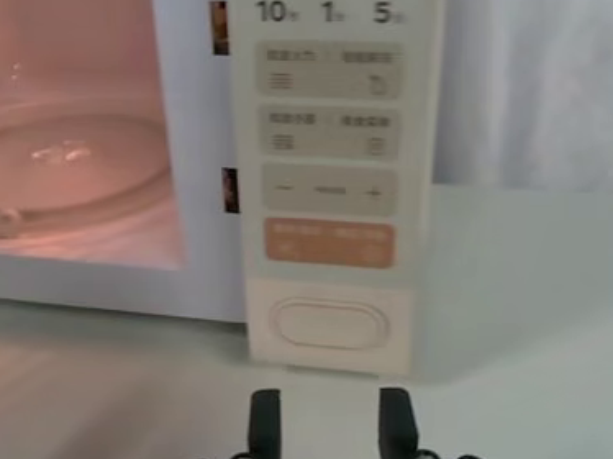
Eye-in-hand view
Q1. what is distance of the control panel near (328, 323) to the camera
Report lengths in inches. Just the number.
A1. 12.3

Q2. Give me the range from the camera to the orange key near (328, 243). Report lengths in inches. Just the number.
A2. 11.4

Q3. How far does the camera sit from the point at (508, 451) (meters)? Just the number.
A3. 0.301

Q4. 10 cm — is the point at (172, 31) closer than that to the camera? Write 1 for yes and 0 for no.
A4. 0

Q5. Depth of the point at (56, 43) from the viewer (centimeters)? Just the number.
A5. 55.8

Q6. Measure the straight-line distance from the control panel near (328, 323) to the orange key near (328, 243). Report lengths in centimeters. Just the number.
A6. 4.5

